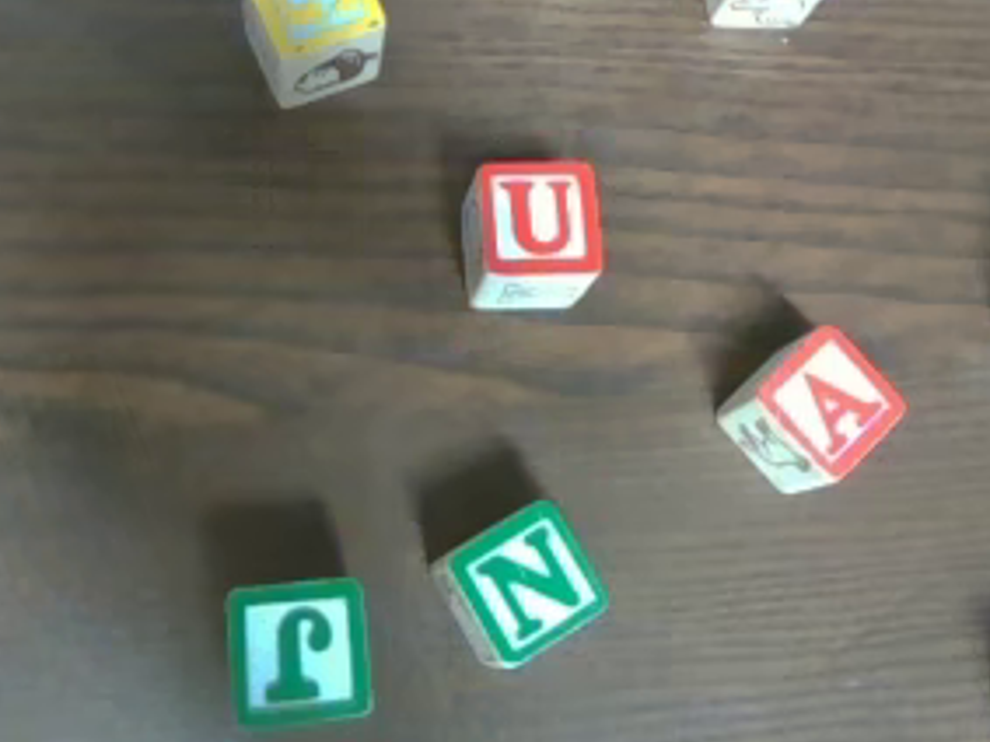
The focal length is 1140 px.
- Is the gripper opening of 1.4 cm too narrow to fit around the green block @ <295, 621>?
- Yes.
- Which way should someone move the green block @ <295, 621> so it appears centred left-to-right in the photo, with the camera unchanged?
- Right.
